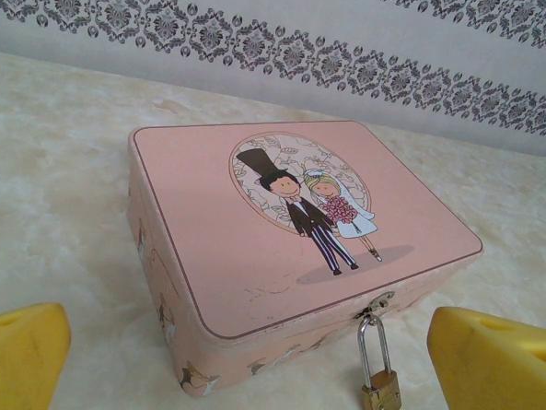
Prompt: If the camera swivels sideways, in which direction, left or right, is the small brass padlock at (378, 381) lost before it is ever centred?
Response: Left

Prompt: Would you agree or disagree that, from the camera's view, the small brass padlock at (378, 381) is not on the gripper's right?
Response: Disagree

